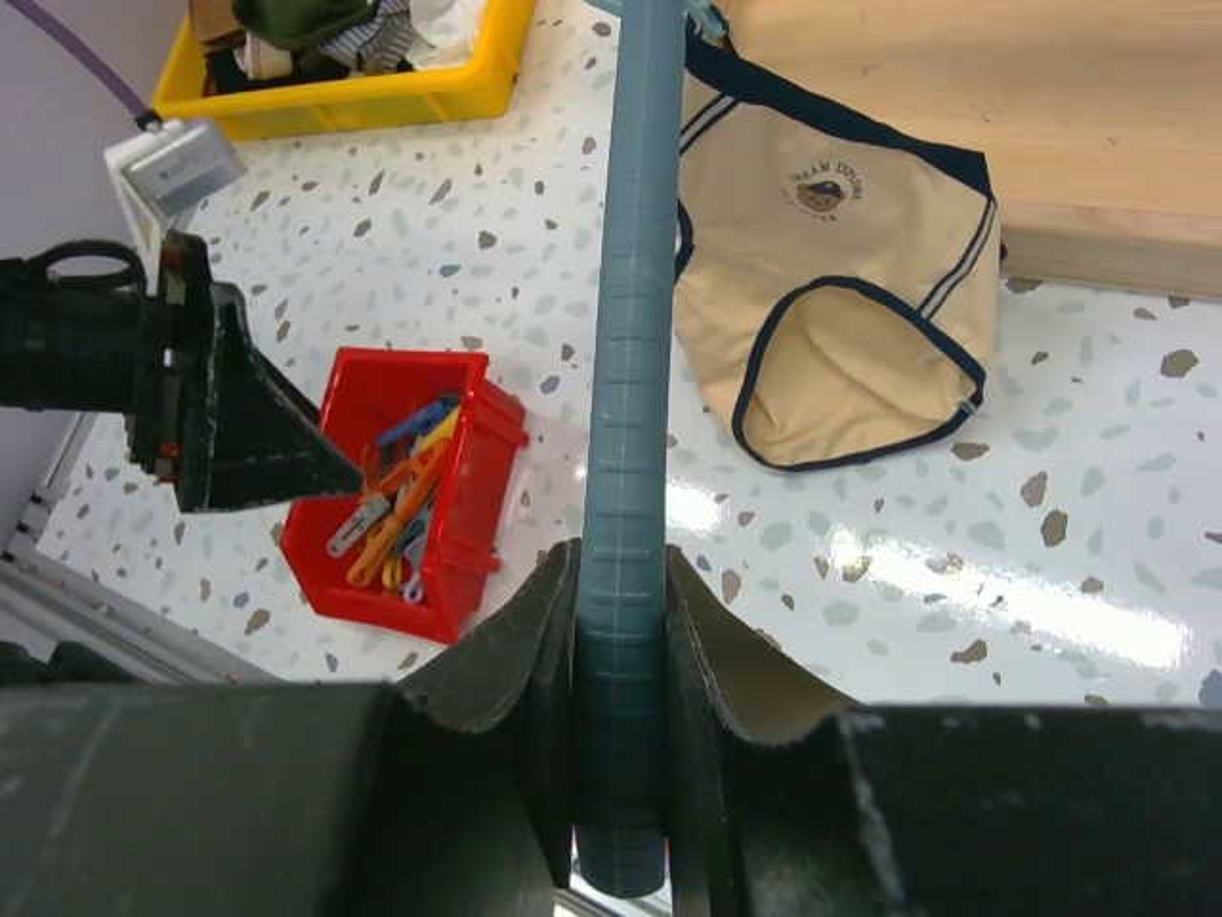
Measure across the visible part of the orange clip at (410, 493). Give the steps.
Real span ≈ 11.5 cm
Edge pixels: (358, 586), (441, 440)
Apparent span = √((441 − 358)² + (586 − 440)²) = 168 px
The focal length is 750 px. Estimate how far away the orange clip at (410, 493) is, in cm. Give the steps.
Distance = focal length × real span / apparent span = 750 × 11.5 / 168 = 51.3 cm
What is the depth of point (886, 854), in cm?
3.0
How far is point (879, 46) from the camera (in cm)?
51.3
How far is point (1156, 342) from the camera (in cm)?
41.0
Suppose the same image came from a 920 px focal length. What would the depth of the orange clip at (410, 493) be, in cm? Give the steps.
Distance = focal length × real span / apparent span = 920 × 11.5 / 168 = 63.0 cm
